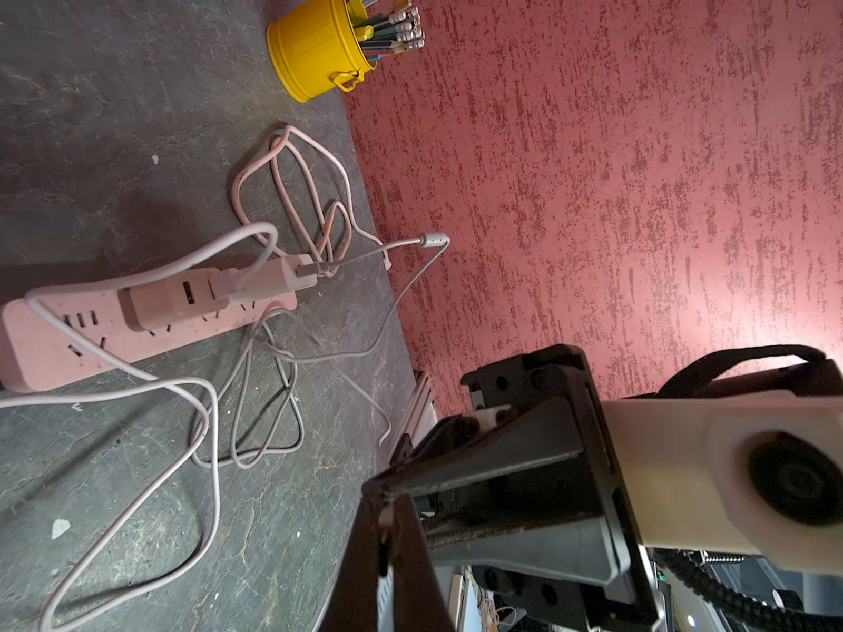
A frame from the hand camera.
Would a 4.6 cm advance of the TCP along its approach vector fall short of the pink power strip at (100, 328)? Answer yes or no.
Yes.
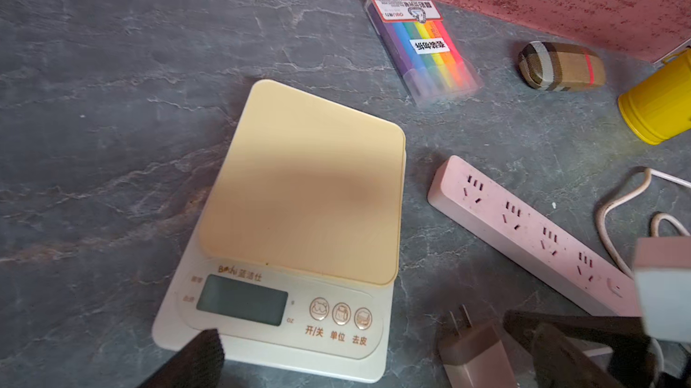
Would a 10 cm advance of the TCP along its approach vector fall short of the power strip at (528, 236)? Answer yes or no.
Yes.
